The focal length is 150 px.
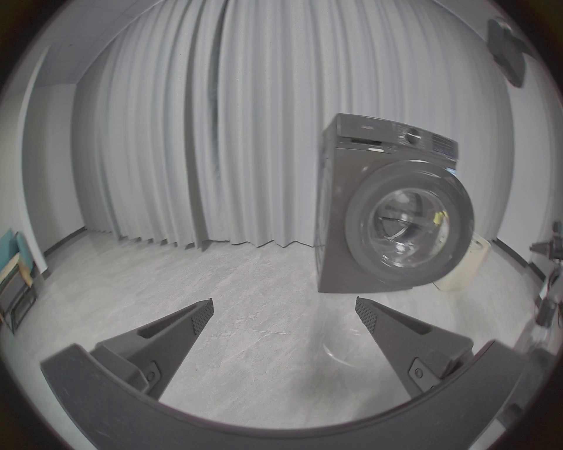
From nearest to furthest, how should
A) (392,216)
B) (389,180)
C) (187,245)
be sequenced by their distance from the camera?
(389,180) → (392,216) → (187,245)

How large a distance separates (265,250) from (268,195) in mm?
435

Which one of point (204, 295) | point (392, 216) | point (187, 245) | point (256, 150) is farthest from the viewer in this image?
point (187, 245)

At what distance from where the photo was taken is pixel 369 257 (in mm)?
584

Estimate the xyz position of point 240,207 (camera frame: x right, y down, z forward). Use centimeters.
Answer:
(-31.7, -13.8, 118.3)

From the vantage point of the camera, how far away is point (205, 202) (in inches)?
44.49

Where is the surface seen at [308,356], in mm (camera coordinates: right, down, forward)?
(113, 522, 479)

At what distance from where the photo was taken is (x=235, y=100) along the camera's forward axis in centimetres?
85.4

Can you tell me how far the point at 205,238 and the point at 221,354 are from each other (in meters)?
0.954

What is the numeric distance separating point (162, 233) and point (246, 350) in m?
1.247

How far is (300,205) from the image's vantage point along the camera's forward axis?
3.697 ft

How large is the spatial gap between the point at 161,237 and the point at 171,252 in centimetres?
20.3

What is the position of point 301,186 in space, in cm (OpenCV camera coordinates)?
(15.0, -27.5, 106.4)

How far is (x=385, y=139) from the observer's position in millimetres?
429

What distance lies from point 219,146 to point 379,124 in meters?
0.970

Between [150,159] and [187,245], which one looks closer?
[150,159]

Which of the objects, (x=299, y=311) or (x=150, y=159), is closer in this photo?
(x=299, y=311)

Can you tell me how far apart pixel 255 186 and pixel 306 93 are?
0.730 m

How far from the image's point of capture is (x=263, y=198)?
44.36 inches

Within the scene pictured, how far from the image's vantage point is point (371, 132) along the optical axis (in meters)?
0.433

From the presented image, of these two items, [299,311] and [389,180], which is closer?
[389,180]

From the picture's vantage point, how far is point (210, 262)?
1.066 m

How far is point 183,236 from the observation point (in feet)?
3.632
